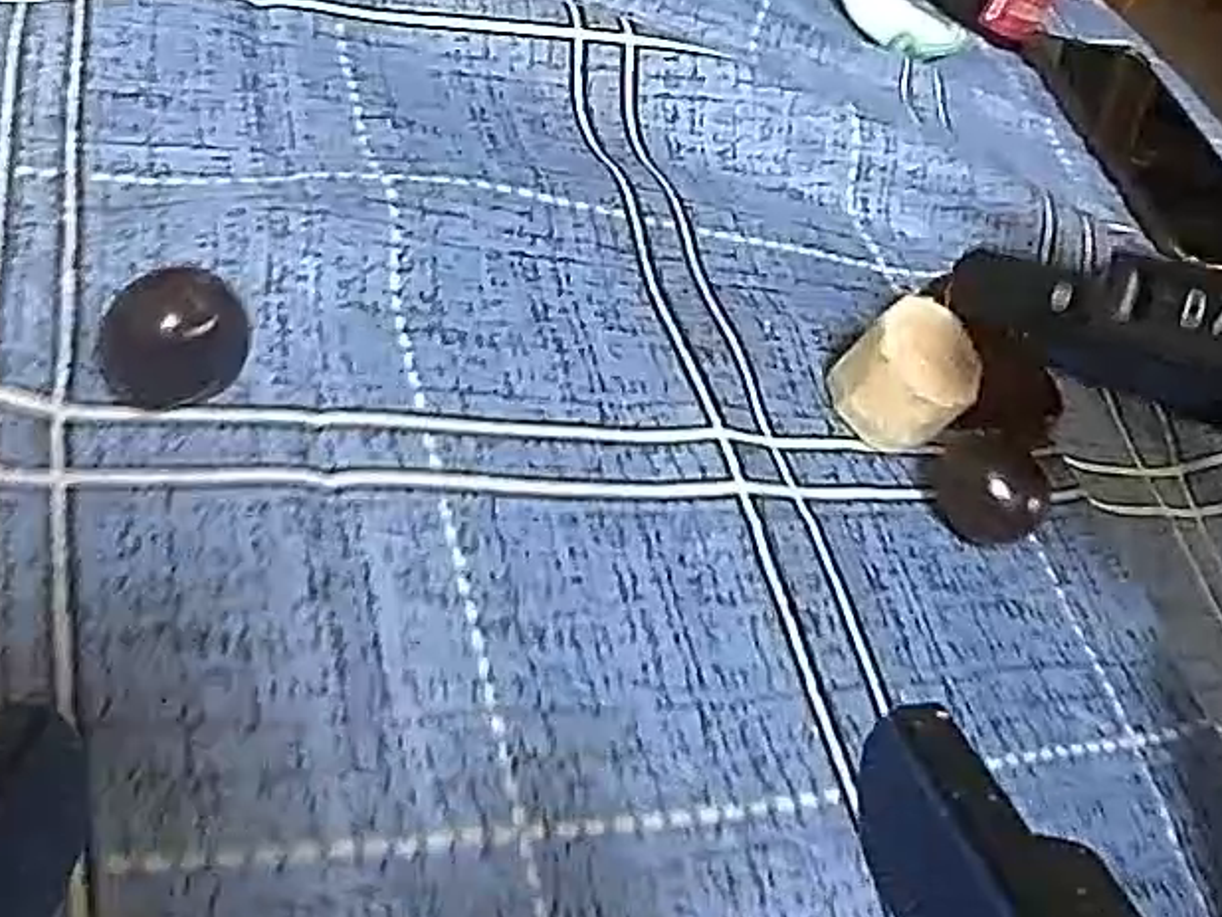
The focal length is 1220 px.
Suppose a straight sweep across the picture passes the dark round fruit at (175, 331) and then the phone. Does it end on the right or left side?
Options: right | left
-> right
Drag the dark round fruit at (175, 331) horizontally toward the nearest side edge of the frame. Which of its sides is at the front, left or right?
Options: left | right
-> left
After a pan to centre the phone that stops halfway, on which side of centre does the phone remain, right or left?
Options: left | right
-> right
Would it be incorrect to say the phone sits farther from the lens than the dark round fruit at (175, 331)?
Options: yes | no
-> no
